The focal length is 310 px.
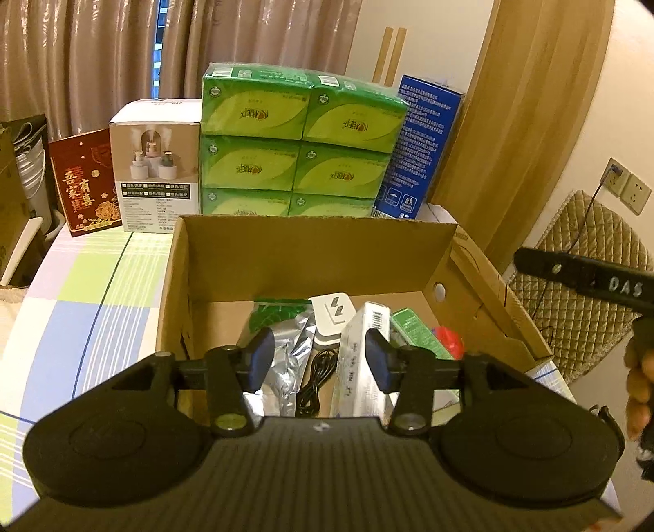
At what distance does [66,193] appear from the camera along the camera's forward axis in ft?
1.051

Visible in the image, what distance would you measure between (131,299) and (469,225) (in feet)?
2.594

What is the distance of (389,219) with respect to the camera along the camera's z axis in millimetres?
331

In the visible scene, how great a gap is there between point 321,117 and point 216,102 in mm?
132

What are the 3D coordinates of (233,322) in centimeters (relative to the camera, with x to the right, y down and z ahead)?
(-10.2, 7.3, 34.2)

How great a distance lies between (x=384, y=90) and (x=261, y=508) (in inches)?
17.26

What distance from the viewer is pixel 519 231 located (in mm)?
850

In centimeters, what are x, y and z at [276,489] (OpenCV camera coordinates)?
(-0.7, 4.0, 4.1)

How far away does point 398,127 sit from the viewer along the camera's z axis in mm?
380

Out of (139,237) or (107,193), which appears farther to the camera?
(139,237)

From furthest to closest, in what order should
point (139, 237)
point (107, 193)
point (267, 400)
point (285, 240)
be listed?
point (139, 237), point (107, 193), point (285, 240), point (267, 400)

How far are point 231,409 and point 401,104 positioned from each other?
400 mm

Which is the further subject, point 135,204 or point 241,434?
point 135,204

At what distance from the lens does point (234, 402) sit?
67 millimetres

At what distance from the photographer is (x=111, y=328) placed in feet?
0.954

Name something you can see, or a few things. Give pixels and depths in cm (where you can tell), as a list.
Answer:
- table [82,287]: 31.6 cm
- big cardboard box [311,250]: 33.5 cm
- silver bag [286,360]: 29.0 cm
- white carton [360,368]
- red packet [450,342]
- black cable [317,381]

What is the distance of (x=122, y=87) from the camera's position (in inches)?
36.49

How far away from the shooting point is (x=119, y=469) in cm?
3.8
